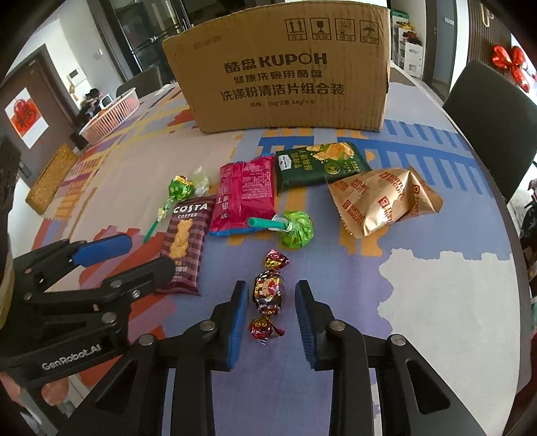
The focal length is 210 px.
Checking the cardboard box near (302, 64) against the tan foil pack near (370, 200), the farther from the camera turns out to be the cardboard box.
